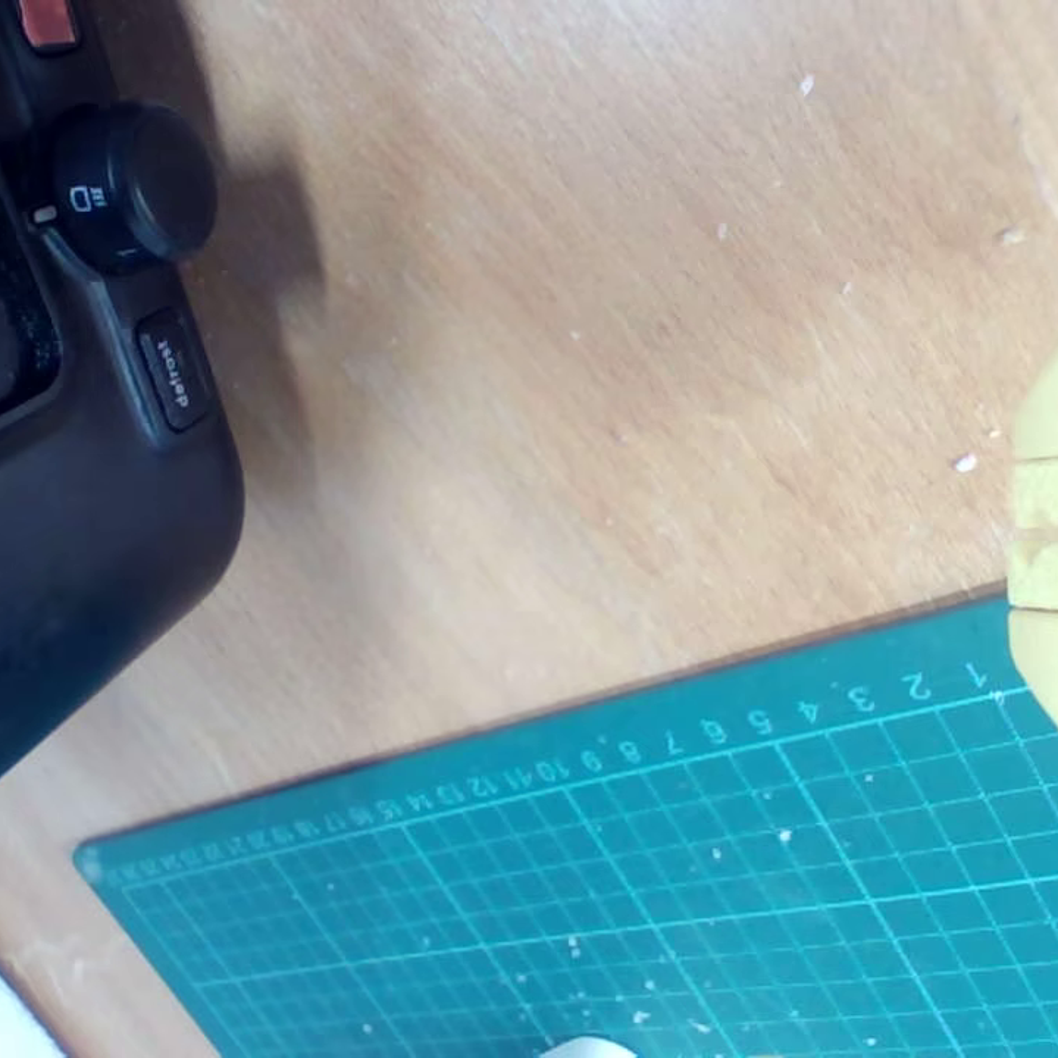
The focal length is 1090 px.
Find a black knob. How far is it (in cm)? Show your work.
Location: (135, 181)
Edge pixels: (55, 198), (213, 172)
Span in pixels = sqrt((213 - 55)**2 + (198 - 172)**2) = 160 px
Real span ~ 3.6 cm
Depth = focal length * real span / span in pixels = 1090 * 3.6 / 160 = 24.5 cm
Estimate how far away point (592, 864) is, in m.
0.362
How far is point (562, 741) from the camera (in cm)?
34.3
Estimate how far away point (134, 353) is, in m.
0.256
